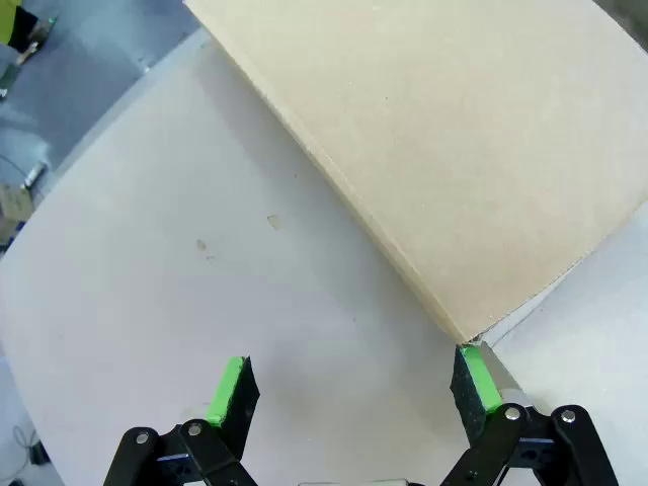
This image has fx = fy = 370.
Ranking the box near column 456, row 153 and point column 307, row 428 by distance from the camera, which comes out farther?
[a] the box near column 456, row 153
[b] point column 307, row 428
[b]
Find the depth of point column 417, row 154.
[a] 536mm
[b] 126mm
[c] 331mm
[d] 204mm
[b]
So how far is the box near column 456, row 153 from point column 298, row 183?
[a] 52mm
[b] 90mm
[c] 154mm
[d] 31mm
[c]
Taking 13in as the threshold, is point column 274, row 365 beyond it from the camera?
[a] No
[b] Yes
[a]
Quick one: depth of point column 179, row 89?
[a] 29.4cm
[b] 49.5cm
[a]
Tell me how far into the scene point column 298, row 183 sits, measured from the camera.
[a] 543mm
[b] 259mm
[b]
